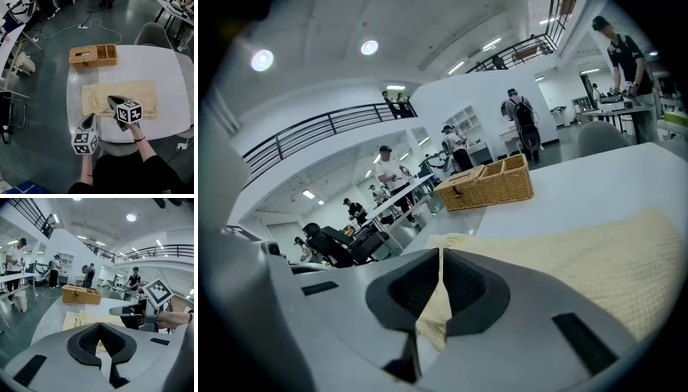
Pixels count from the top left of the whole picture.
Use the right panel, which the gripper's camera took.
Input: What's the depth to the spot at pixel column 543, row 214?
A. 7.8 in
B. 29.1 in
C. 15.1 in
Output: A
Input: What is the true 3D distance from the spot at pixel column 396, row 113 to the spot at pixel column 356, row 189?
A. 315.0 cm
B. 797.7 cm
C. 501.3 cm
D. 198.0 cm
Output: C
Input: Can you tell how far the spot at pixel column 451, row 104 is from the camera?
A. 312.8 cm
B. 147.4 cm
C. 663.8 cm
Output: A
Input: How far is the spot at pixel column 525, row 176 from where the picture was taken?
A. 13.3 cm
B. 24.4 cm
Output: B
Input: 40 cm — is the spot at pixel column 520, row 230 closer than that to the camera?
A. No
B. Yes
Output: B
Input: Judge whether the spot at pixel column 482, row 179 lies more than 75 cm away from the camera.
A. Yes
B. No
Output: B
